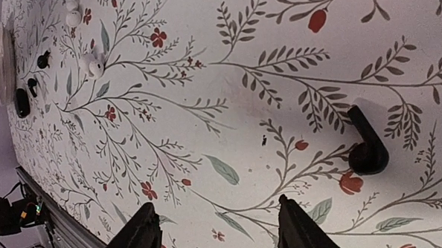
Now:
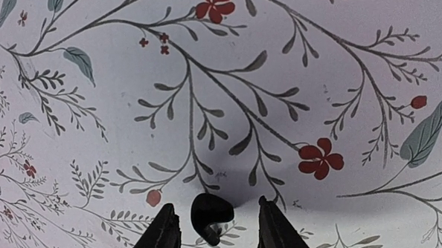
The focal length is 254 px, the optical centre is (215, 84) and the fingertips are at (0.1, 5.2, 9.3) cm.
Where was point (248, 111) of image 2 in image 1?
out of view
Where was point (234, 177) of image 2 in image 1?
out of view
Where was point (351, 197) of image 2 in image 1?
out of view
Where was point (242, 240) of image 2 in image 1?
[412, 66]
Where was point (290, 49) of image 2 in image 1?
out of view
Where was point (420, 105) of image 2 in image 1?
out of view
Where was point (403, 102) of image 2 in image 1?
out of view
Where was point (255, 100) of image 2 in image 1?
out of view
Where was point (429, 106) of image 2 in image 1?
out of view
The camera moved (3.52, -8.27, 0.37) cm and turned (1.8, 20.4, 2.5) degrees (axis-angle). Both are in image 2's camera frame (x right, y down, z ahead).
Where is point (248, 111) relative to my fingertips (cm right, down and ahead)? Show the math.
In image 1: out of view, so can't triangulate
Estimated depth ≈ 9.9 cm
Right of the camera = (x - centre x) * depth / focal length = (248 - 215) * 9.9 / 254 = 1.3 cm
Down from the camera = (y - centre y) * depth / focal length = (111 - 84) * 9.9 / 254 = 1.1 cm
From the fingertips = (right, down, depth) - fingertips = (1.3, 1.1, 9.9) - (0.1, 5.2, 9.3) = (1.2, -4.1, 0.6) cm
Would closing now pinch that exact spot? no
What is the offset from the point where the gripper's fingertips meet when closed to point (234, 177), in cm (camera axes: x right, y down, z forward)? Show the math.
In image 1: out of view, so can't triangulate
Estimated depth ≈ 10.3 cm
Right of the camera ≈ 0.8 cm
Down from the camera ≈ 4.0 cm
From the fingertips = (right, down, depth) - fingertips = (0.8, 4.0, 10.3) - (0.1, 5.2, 9.3) = (0.7, -1.2, 1.0) cm
Would closing now pinch that exact spot? maybe
